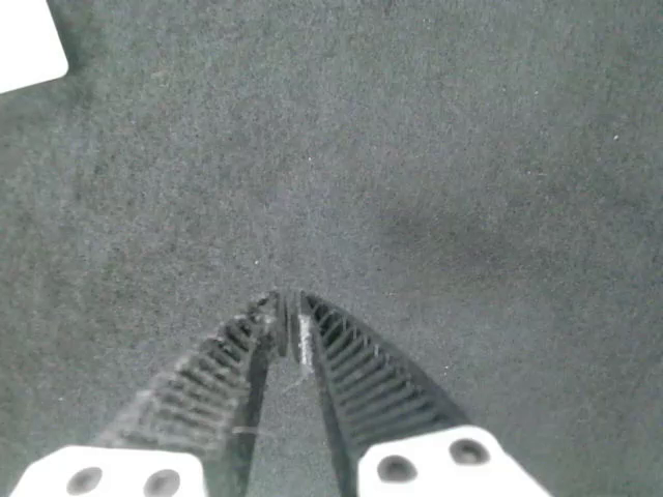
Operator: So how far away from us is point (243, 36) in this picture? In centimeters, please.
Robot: About 16.0 centimeters.
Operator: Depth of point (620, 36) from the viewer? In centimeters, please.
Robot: About 16.9 centimeters.
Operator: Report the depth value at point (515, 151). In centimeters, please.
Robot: About 17.5 centimeters.
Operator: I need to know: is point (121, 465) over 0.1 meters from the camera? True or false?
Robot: False.
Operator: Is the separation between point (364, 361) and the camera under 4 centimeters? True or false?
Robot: False.
